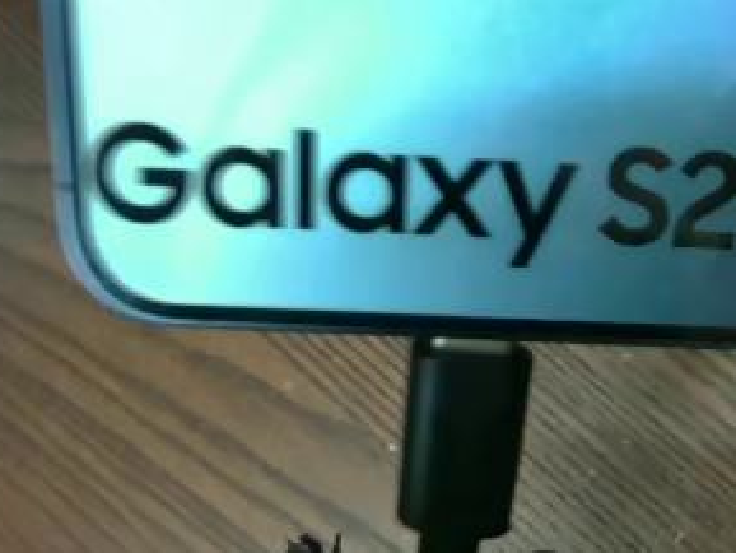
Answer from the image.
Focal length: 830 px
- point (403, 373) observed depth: 0.203 m
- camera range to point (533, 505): 0.185 m
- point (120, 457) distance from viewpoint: 0.243 m
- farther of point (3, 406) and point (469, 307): point (3, 406)
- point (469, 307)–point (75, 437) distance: 0.217 m
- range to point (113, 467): 0.244 m
